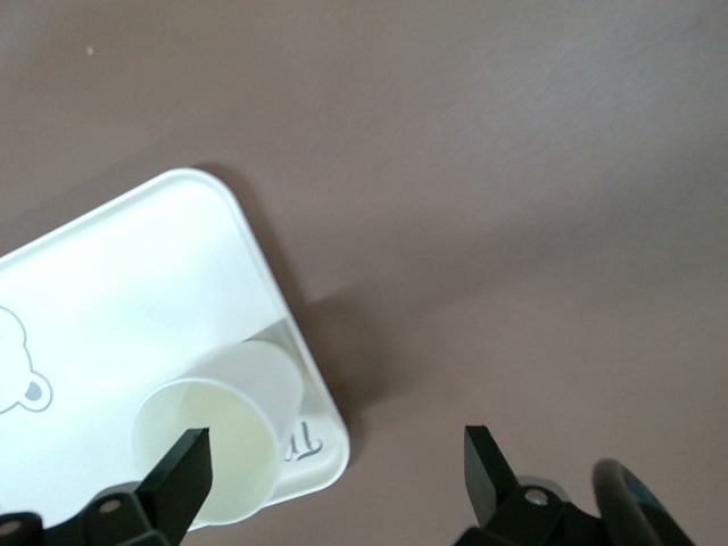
Prompt: What forward advance puts the fingertips level with the tray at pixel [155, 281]? Give it in cm.
Response: 11.6 cm

Prompt: Should the TCP slide left or right to align with the tray?
Response: left

Prompt: teleop check: sideways distance from claw to the cup? Give it in cm.
Response: 4.5 cm left

Prompt: what depth is the cup at
Give it in cm.
Response: 20.0 cm

